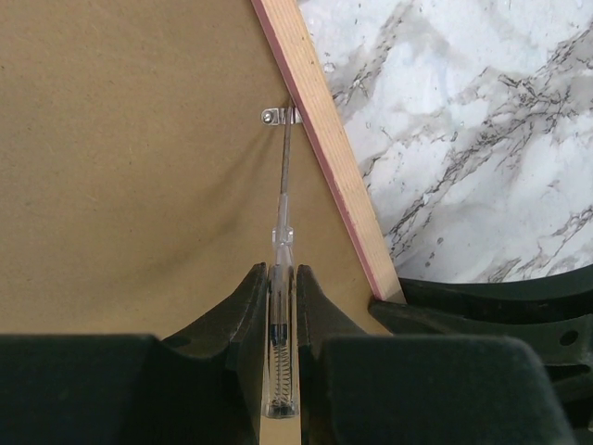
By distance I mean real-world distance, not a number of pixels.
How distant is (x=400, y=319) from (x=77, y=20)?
21.3 centimetres

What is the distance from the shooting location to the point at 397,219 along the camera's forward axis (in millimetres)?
238

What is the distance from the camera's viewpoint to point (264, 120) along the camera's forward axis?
173 millimetres

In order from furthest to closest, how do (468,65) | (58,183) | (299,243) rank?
(468,65)
(299,243)
(58,183)

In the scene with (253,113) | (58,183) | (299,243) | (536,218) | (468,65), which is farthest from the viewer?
(536,218)

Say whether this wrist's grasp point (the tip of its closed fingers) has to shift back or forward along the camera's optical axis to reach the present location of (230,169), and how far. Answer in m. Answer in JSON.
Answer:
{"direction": "forward", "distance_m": 0.023}

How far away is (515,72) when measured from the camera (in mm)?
244

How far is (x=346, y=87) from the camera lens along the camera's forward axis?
196mm

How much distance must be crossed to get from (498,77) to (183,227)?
22.2cm

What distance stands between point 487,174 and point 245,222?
0.185 metres

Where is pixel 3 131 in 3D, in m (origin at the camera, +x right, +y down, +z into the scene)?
(-0.110, -0.035, 0.133)

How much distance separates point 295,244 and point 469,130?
0.144 m

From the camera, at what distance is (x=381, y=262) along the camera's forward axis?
0.713 ft

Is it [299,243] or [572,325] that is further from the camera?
[299,243]

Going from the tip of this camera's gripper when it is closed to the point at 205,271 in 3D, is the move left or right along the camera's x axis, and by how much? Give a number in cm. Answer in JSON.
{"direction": "left", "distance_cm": 4.1}

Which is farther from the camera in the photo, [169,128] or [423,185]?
[423,185]

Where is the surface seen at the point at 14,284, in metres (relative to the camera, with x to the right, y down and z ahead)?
(-0.118, 0.024, 0.149)

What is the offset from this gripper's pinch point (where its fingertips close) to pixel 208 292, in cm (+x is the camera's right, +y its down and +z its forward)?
(-4.0, 1.5, 3.8)

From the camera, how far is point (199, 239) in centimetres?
17.7

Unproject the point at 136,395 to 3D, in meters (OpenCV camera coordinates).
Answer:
(-0.016, 0.017, 0.036)

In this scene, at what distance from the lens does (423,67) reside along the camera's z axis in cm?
21.3

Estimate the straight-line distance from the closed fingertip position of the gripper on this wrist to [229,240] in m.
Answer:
0.046

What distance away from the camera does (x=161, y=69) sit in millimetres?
148

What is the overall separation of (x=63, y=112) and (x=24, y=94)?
13mm

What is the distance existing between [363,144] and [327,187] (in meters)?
0.037

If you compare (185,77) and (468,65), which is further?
(468,65)

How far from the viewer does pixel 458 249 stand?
0.272m
